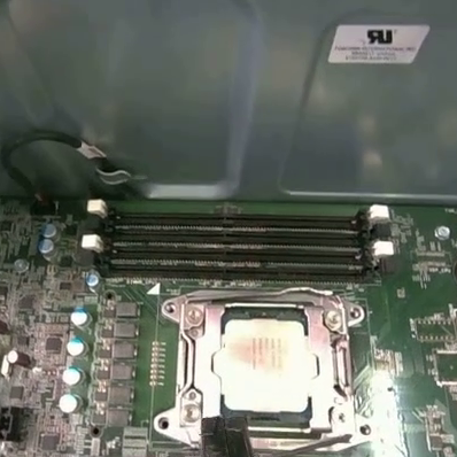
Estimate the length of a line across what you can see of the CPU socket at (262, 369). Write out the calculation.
Physical span ≈ 8.4 cm
Opposite edges: (177, 369), (351, 369)
Span in pixels = 351 − 177 = 174 px
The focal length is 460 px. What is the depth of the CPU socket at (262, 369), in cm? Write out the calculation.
Distance = focal length × physical span ÷ span in pixels = 460 × 8.4 ÷ 174 = 22.2 cm
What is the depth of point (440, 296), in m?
0.237
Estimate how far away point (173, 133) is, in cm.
20.8
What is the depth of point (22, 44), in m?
0.161
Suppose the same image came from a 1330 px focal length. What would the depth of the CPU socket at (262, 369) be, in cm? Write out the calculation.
Distance = focal length × physical span ÷ span in pixels = 1330 × 8.4 ÷ 174 = 64.2 cm
